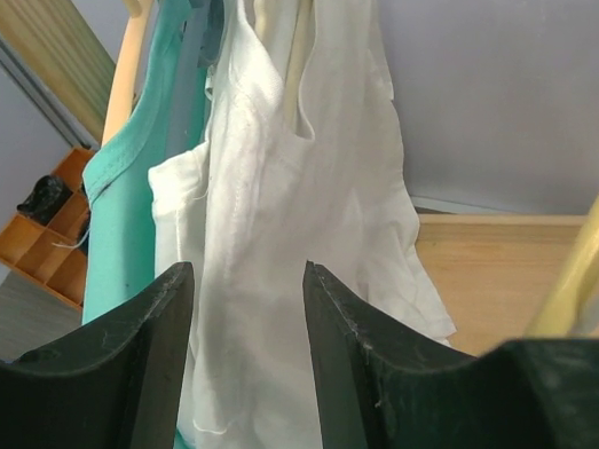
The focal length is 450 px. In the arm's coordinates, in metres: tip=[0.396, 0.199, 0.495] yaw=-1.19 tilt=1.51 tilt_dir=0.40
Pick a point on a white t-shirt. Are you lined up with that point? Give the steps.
White t-shirt: at (283, 203)
Going straight down, the gripper lands at: (278, 335)
Gap right in the image ≈ 0.007 m
Gap up in the image ≈ 0.058 m
Image right, in the arm's axes = (cos(yaw), sin(yaw)) = (cos(-1.19), sin(-1.19)) = (0.372, -0.928)
Image up, in the arm's axes = (-sin(yaw), cos(yaw)) = (0.928, 0.372)
Move = gap right × image right + gap up × image up = 0.007 × (0.372, -0.928) + 0.058 × (0.928, 0.372) = (0.056, 0.015) m
New position = tip + move = (0.396, 0.199) + (0.056, 0.015) = (0.452, 0.214) m
Length of the move = √(0.056² + 0.015²) = 0.058 m
Lined up (within 0.02 m)? 0.058 ≥ 0.02, so no
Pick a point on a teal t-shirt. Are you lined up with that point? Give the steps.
Teal t-shirt: at (123, 236)
Going straight down, the gripper lands at: (278, 335)
Gap right in the image ≈ -0.062 m
Gap up in the image ≈ 0.037 m
Image right, in the arm's axes = (cos(yaw), sin(yaw)) = (cos(-1.19), sin(-1.19)) = (0.372, -0.928)
Image up, in the arm's axes = (-sin(yaw), cos(yaw)) = (0.928, 0.372)
Move = gap right × image right + gap up × image up = -0.062 × (0.372, -0.928) + 0.037 × (0.928, 0.372) = (0.011, 0.071) m
New position = tip + move = (0.396, 0.199) + (0.011, 0.071) = (0.407, 0.270) m
Length of the move = √(0.011² + 0.071²) = 0.072 m
Lined up (within 0.02 m)? 0.072 ≥ 0.02, so no
